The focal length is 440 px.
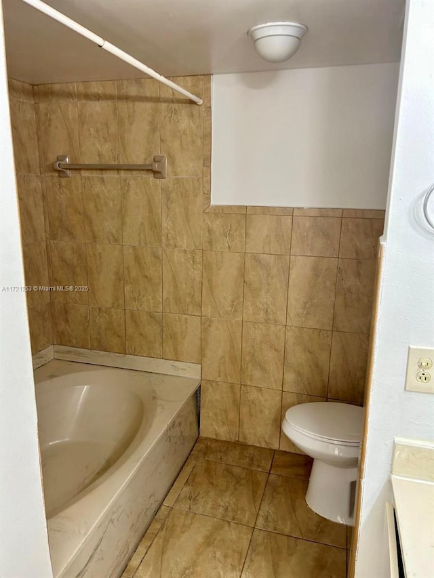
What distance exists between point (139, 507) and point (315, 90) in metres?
2.09

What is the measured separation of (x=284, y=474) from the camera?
237 cm

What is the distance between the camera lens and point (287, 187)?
2.27 meters

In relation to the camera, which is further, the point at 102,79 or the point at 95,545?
the point at 102,79

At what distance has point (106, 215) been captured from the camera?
258cm

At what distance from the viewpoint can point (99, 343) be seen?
2801mm

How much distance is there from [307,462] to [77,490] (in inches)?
48.6

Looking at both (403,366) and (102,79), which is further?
(102,79)

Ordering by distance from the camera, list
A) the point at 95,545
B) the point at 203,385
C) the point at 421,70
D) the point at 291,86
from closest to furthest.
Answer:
the point at 421,70
the point at 95,545
the point at 291,86
the point at 203,385

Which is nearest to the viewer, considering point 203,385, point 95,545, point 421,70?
point 421,70

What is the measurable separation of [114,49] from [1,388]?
1061 mm

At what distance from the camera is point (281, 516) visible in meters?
2.08

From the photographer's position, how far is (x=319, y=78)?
2.12 m

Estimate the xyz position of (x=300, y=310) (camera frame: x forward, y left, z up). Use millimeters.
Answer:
(2359, -451, -117)

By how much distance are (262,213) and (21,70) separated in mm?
1435

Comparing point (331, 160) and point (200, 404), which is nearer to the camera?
point (331, 160)

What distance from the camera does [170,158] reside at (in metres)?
2.40

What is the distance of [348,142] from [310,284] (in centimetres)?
73

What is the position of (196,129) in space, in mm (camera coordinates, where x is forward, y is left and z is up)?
(2328, 110, 848)

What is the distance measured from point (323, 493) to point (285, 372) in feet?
2.08

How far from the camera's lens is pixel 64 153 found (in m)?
2.59

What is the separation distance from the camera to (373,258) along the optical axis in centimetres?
219

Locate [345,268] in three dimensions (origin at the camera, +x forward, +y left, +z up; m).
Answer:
(2.24, -0.66, 0.10)
